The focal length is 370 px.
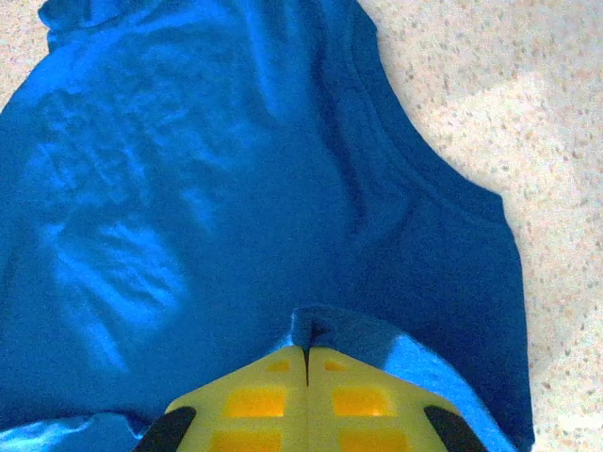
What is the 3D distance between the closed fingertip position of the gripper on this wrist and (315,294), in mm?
166

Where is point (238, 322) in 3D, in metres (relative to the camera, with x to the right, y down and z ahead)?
(-0.049, 0.071, 0.281)

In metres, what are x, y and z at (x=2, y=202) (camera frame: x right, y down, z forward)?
(-0.316, -0.028, 0.383)

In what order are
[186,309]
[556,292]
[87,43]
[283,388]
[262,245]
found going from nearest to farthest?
[283,388] → [556,292] → [262,245] → [186,309] → [87,43]

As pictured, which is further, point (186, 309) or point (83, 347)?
point (83, 347)

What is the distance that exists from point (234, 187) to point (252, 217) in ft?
0.09

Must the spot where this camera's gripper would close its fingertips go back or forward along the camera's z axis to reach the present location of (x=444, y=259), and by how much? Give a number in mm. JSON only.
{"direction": "forward", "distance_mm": 136}

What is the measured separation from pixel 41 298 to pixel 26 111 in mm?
187

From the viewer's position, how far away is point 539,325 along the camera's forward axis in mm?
214

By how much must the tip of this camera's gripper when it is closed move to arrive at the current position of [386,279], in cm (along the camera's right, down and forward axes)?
(5.3, -0.2, 14.7)

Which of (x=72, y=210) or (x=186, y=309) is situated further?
(x=72, y=210)

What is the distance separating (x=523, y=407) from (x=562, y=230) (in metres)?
0.11

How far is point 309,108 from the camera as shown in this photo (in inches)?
10.20

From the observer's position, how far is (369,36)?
9.44 inches

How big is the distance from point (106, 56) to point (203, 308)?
238 mm

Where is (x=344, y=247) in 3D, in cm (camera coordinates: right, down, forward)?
(2.8, 1.2, 25.0)

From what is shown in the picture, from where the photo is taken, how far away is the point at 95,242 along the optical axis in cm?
33.5

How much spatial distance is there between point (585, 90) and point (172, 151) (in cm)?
28.3

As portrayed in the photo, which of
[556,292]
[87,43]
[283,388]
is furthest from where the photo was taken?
[87,43]

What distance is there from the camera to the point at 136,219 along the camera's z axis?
1.041 ft

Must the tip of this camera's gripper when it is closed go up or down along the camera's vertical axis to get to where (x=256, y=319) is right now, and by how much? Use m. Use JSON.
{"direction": "down", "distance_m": 0.033}

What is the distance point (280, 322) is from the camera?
0.881 feet

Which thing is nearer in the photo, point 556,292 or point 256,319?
point 556,292

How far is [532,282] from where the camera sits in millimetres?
215

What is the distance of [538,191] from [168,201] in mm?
265

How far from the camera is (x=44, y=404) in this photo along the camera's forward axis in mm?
364

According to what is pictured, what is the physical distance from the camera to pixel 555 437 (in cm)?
21.2
